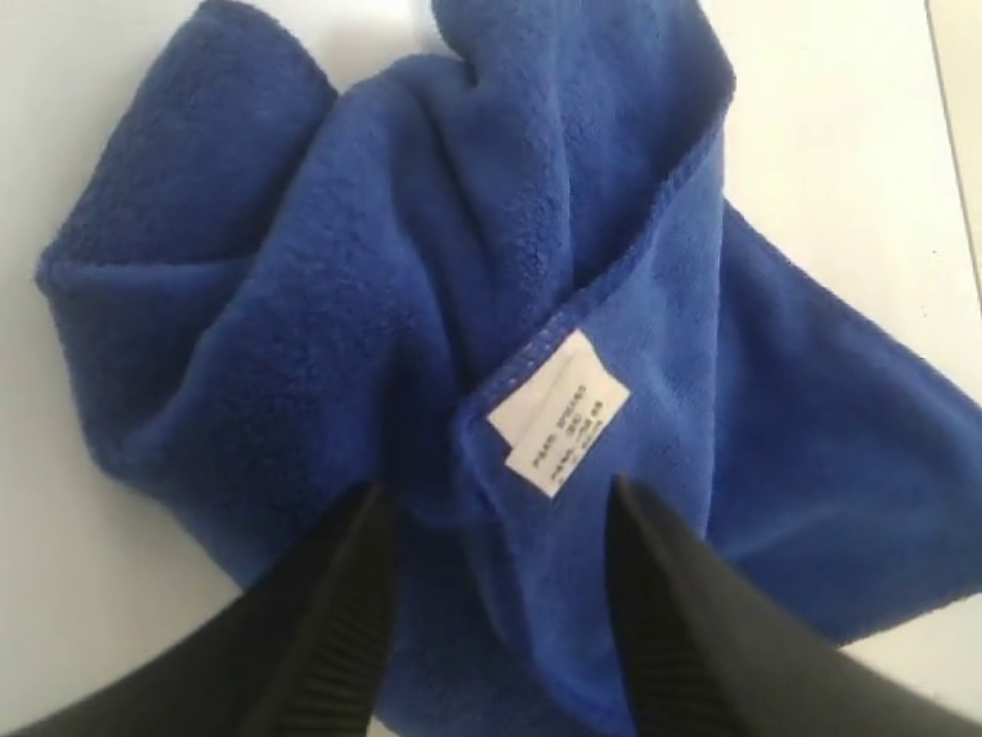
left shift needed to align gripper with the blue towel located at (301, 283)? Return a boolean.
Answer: True
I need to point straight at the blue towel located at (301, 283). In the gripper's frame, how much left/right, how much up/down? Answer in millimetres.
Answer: Left: 33 millimetres and up: 36 millimetres.
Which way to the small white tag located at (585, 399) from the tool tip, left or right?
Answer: Right.
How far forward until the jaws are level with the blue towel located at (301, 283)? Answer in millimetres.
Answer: Approximately 20 millimetres.
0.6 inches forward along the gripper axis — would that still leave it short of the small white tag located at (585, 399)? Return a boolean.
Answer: True
